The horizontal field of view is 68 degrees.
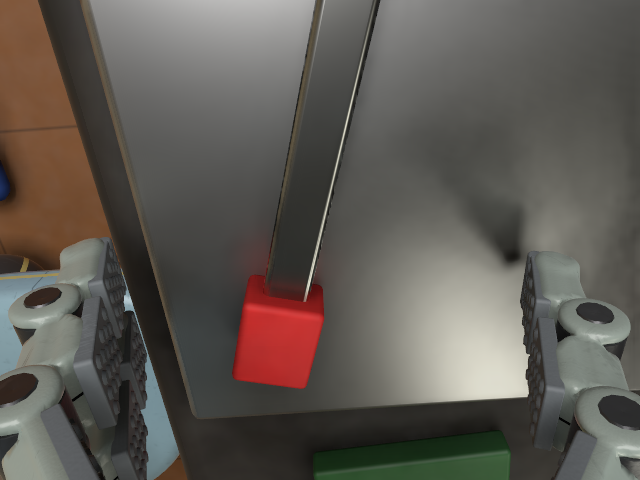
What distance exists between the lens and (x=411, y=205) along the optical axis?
5.54 inches

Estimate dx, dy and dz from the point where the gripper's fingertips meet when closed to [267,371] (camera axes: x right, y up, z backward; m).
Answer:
(-0.018, -0.026, -0.001)

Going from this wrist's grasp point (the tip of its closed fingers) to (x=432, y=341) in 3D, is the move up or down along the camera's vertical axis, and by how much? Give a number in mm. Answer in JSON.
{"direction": "down", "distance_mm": 21}

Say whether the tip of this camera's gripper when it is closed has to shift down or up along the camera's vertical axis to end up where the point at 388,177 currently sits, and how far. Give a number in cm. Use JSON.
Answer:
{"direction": "up", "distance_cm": 3.3}

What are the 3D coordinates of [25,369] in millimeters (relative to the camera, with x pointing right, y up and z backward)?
(-54, -24, -87)

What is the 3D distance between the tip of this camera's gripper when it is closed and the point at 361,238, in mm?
19

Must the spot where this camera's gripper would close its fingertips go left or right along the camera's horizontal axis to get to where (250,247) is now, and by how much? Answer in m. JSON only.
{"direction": "left", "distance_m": 0.023}

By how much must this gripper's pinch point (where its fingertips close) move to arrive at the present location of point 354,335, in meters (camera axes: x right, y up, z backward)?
(0.010, -0.018, -0.018)

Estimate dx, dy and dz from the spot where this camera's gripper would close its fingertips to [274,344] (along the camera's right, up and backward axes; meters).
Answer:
(-0.015, -0.016, 0.004)

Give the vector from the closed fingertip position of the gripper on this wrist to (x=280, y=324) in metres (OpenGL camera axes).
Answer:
(-0.013, -0.010, 0.007)

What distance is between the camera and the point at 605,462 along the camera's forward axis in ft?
0.258

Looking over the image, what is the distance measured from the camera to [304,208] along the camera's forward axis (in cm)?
12.7

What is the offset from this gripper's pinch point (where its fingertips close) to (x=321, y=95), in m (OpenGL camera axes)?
(-0.001, 0.049, 0.032)

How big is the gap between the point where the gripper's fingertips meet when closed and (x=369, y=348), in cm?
3.5

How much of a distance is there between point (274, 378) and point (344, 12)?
104mm

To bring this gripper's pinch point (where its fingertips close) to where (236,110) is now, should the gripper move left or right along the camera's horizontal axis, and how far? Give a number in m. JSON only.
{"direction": "left", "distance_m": 0.024}

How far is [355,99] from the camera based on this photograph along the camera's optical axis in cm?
11.5

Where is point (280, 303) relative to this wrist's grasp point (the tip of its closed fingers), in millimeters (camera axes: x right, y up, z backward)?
(-13, -4, 7)
